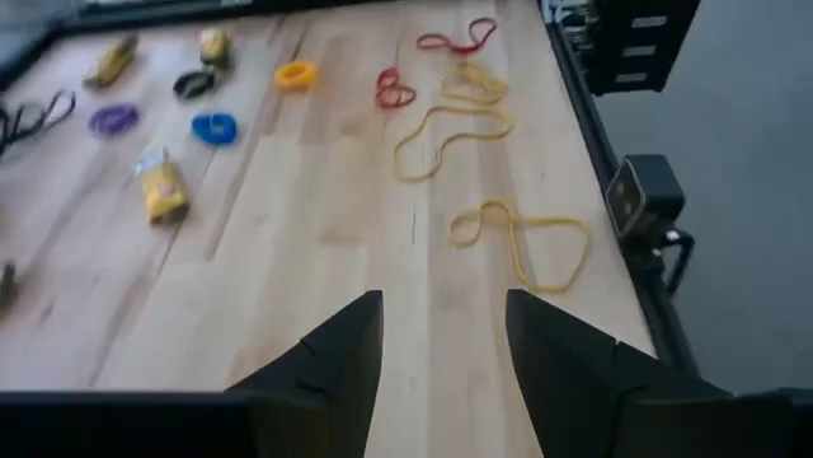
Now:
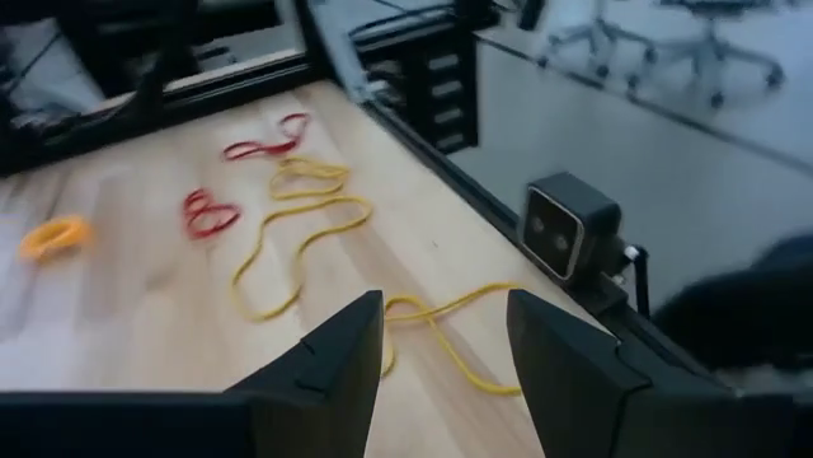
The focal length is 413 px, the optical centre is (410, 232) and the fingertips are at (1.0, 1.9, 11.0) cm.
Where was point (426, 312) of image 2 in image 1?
[511, 218]
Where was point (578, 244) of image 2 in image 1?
[636, 216]
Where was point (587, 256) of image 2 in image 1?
[644, 225]
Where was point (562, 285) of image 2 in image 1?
[617, 239]
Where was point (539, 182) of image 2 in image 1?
[634, 157]
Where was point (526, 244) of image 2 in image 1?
[608, 198]
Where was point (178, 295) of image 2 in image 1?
[360, 144]
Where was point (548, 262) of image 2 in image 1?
[615, 218]
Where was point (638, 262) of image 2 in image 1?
[682, 247]
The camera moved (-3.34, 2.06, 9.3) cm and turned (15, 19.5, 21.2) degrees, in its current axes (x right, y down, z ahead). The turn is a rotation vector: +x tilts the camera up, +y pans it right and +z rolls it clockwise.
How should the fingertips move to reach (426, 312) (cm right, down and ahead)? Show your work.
Match in image 1: (511, 218)
Lens distortion: small
With the camera's turn undone = (511, 218) rotated by (-15, -19.5, -21.2) degrees = (380, 316)
Shift in x = 380 − 426 = -46 px
Pixels from centre = 380 − 410 = -30 px
Depth = (focal length × move right − pixels from centre × move ahead) ÷ shift = (413 × (-3.34) − (-30) × 9.3) ÷ (-46) = (-1379.42 − (-279)) ÷ (-46) = -1100.42 ÷ (-46) = 23.9 cm
Right of the camera = (x − centre x) × depth ÷ focal length = (426 − 410) × 23.9 ÷ 413 = 0.9 cm
Down from the camera = (y − centre y) × depth ÷ focal length = (312 − 232) × 23.9 ÷ 413 = 4.6 cm
From the fingertips = (right, down, depth) − fingertips = (0.9, 4.6, 23.9) − (1.0, 1.9, 11.0) = (-0.1, 2.7, 12.9) cm
Between the fingers? no
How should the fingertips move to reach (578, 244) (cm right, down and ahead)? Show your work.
Match in image 1: (636, 216)
Lens distortion: small
With the camera's turn undone = (636, 216) rotated by (-15, -19.5, -21.2) degrees = (480, 271)
Shift in x = 480 − 578 = -98 px
Pixels from centre = 480 − 410 = 70 px
Depth = (focal length × move right − pixels from centre × move ahead) ÷ shift = (413 × (-3.34) − 70 × 9.3) ÷ (-98) = (-1379.42 − 651) ÷ (-98) = -2030.42 ÷ (-98) = 20.7 cm
Right of the camera = (x − centre x) × depth ÷ focal length = (578 − 410) × 20.7 ÷ 413 = 8.4 cm
Down from the camera = (y − centre y) × depth ÷ focal length = (244 − 232) × 20.7 ÷ 413 = 0.6 cm
From the fingertips = (right, down, depth) − fingertips = (8.4, 0.6, 20.7) − (1.0, 1.9, 11.0) = (7.4, -1.3, 9.7) cm
Between the fingers? no
